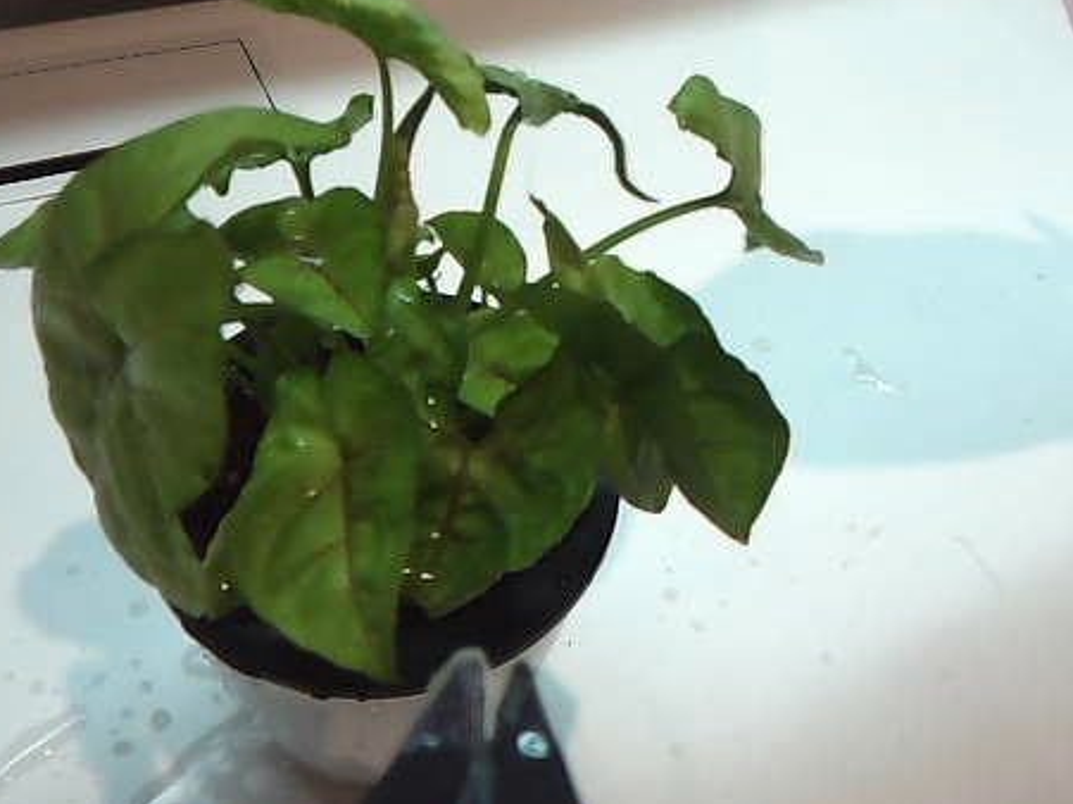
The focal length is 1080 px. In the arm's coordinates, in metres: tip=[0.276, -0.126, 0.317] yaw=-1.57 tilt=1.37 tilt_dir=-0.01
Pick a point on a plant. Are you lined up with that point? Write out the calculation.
Plant: pixel (417, 386)
Spot straight below the gripper: below the picture
Gap right in the picture ≈ -0.024 m
Gap up in the picture ≈ 0.107 m
Picture right, in the arm's axes = (cos(yaw), sin(yaw)) = (cos(-1.57), sin(-1.57)) = (0.001, -1.000)
Picture up, in the arm's axes = (-sin(yaw), cos(yaw)) = (1.000, 0.001)
Move = gap right · picture right + gap up · picture up = -0.024 · (0.001, -1.000) + 0.107 · (1.000, 0.001) = (0.107, 0.024) m
Goal = tip + move = (0.276, -0.126) + (0.107, 0.024) = (0.383, -0.102) m
Distance to move = √(0.107² + 0.024²) = 0.110 m
Lined up (within 0.02 m)? 0.110 ≥ 0.02, so no
